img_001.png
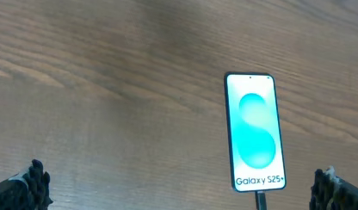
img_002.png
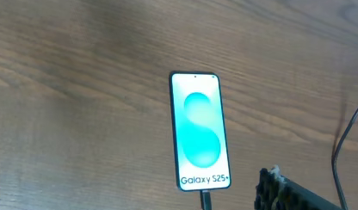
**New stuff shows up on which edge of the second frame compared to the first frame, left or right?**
right

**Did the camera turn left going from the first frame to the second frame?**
no

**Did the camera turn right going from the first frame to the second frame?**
yes

